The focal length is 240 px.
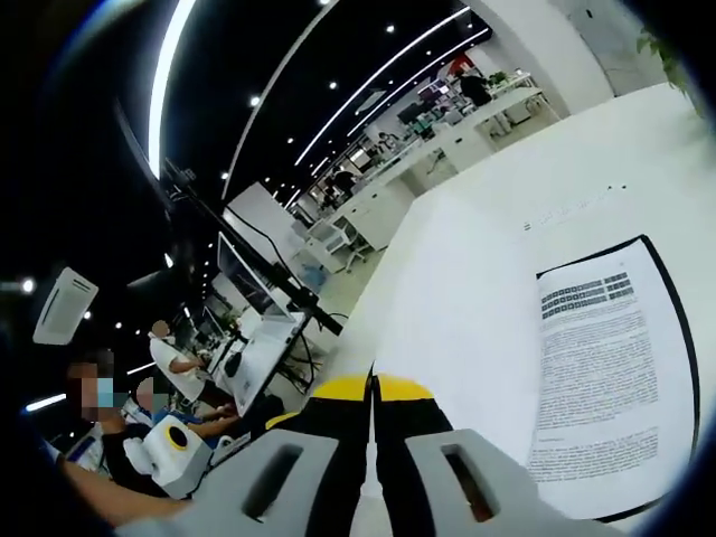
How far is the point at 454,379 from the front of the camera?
10.57 inches

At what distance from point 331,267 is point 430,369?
345.2cm

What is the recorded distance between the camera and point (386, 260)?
767 mm

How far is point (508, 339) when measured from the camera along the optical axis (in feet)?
0.810

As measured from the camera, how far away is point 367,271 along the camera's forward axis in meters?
2.897

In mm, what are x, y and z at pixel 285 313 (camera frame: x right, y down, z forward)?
(-170, 81, 467)

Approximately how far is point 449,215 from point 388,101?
6195 mm

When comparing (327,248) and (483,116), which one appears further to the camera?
(327,248)

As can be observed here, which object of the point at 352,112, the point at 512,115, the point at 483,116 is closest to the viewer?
the point at 483,116

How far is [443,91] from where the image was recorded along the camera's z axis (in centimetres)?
346.5

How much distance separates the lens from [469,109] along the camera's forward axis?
317.6 cm

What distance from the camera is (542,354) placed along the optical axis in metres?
0.195

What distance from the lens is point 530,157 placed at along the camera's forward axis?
0.525 m

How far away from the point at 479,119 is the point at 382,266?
207.0cm

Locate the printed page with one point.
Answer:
(610,358)

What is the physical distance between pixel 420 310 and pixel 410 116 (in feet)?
18.449

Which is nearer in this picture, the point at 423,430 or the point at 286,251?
the point at 423,430

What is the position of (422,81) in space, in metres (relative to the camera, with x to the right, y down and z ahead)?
(1.432, -5.078, 4.528)
